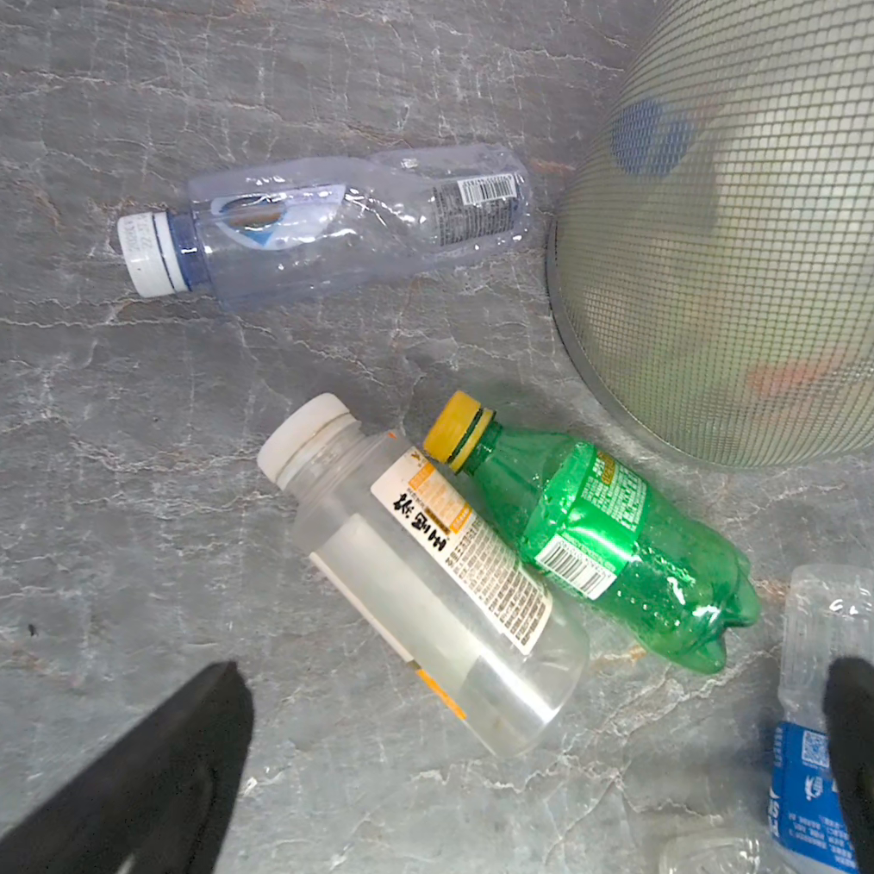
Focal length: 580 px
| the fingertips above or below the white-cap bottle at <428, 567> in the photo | below |
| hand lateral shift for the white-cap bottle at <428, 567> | left 34 mm |
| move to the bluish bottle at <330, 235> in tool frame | left 82 mm / up 22 mm / forward 192 mm |
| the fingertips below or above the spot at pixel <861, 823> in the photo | above |
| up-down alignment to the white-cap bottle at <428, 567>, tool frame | down 72 mm |
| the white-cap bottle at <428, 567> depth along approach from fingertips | 102 mm |
